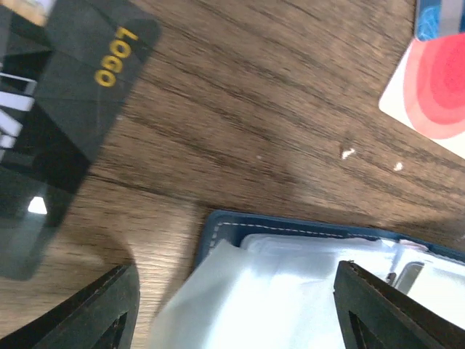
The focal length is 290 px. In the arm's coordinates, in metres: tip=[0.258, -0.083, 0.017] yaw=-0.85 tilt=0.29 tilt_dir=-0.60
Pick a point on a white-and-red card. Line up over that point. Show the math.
White-and-red card: at (423, 96)
Where the gripper would land: (228, 261)
Offset right in the image: about 0.074 m
Offset up in the image: about 0.056 m
Image right, in the arm's axes = (cos(yaw), sin(yaw)) = (cos(-0.85), sin(-0.85)) = (0.660, -0.751)
Image up, in the arm's axes = (-sin(yaw), cos(yaw)) = (0.751, 0.660)
Move = offset right * image right + offset up * image up = 0.074 * (0.660, -0.751) + 0.056 * (0.751, 0.660) = (0.091, -0.019) m
New position = tip + move = (0.258, -0.083) + (0.091, -0.019) = (0.349, -0.102) m
Distance to move = sqrt(0.091^2 + (-0.019)^2) = 0.093 m
Lined up before the move (within 0.02 m)? 0.093 >= 0.02, so no
